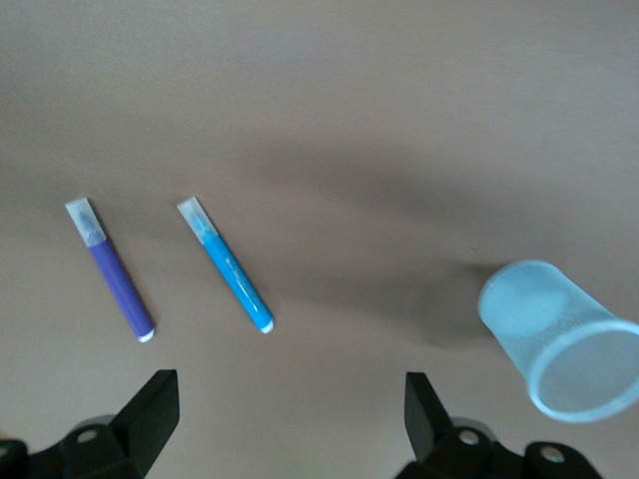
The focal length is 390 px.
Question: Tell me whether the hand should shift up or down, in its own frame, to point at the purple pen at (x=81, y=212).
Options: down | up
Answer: up

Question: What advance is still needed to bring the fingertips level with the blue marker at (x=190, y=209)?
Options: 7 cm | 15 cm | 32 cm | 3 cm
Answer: 15 cm

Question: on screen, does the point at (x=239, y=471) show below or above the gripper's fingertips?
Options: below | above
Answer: below

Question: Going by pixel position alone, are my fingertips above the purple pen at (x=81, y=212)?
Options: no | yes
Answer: no

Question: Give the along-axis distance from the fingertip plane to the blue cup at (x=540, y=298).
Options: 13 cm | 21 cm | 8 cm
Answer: 13 cm

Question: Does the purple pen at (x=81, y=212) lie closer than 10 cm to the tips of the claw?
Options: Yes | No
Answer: No

